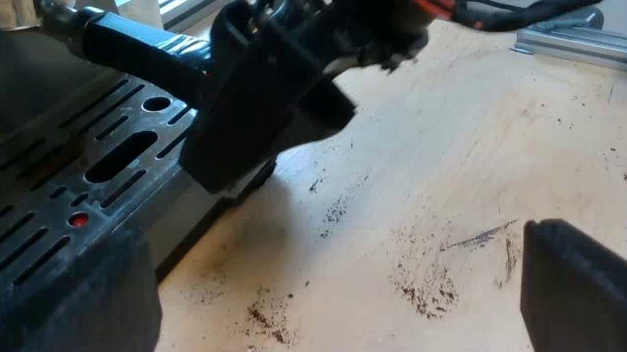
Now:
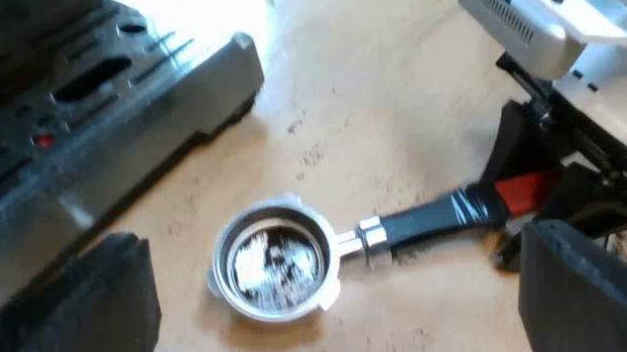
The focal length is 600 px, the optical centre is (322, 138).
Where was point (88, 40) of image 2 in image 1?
[115, 118]
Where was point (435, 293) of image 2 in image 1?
[465, 345]
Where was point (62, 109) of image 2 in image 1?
[93, 188]
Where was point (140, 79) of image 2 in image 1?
[165, 153]
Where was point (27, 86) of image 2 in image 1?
[60, 169]
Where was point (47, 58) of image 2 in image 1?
[77, 140]
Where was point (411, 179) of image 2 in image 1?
[433, 229]
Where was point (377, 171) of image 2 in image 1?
[399, 222]
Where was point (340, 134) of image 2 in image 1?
[361, 188]
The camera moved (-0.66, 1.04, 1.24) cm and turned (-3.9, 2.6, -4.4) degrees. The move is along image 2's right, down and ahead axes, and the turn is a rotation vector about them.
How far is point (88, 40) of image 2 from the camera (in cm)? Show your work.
Same point in image 1: (115, 118)
Lens distortion: small
Without the rotation = (115, 118) rotated by (3.9, -2.6, 4.4) degrees = (87, 59)
Shift in y = 59 - 40 = 19 px
Pixels from centre = 59 - 138 = -79 px
Depth = (focal length · move down - pixels from centre · move ahead) / shift = (600 · 1.04 - (-79) · 1.24) / 19 = (624 - (-97.96)) / 19 = 721.96 / 19 = 38.0 cm
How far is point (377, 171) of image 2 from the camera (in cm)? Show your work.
Same point in image 1: (399, 222)
Lens distortion: small
Without the rotation = (399, 222) rotated by (3.9, -2.6, 4.4) degrees = (366, 185)
Shift in y = 185 - 171 = 14 px
Pixels from centre = 185 - 138 = 47 px
Depth = (focal length · move down - pixels from centre · move ahead) / shift = (600 · 1.04 - 47 · 1.24) / 14 = (624 - 58.28) / 14 = 565.72 / 14 = 40.4 cm
